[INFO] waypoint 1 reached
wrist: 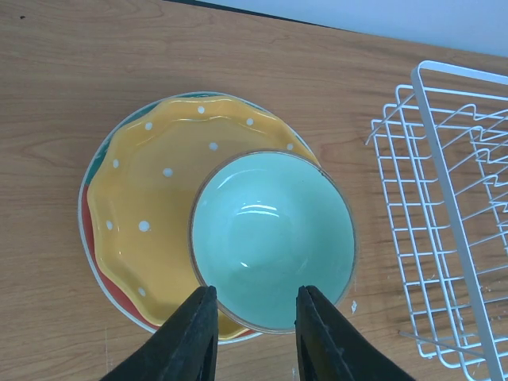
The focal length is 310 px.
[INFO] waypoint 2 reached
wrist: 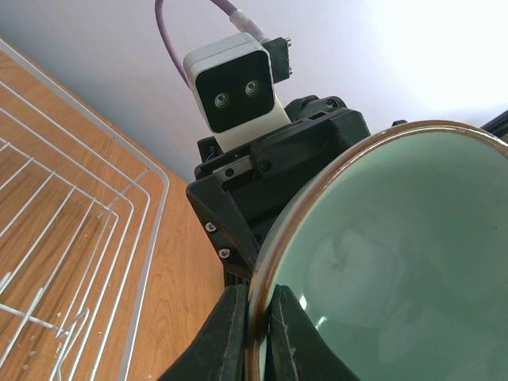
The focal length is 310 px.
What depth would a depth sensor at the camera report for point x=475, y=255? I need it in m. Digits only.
0.126

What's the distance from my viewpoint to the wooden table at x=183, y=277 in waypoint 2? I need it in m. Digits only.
0.527

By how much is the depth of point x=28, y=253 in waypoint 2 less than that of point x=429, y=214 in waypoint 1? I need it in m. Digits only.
0.066

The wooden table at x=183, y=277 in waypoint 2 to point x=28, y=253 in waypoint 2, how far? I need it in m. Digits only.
0.244

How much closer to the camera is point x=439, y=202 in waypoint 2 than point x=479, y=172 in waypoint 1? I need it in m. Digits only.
0.335

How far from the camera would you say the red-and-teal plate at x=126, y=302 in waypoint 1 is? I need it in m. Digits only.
0.210

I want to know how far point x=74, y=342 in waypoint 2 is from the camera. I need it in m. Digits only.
0.320

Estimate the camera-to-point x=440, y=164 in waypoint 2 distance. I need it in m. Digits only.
0.110

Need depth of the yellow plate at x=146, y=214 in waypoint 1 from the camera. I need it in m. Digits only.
0.238

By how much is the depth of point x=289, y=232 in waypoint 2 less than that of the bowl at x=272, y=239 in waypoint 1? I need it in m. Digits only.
0.165

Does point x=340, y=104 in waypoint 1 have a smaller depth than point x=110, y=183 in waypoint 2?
Yes

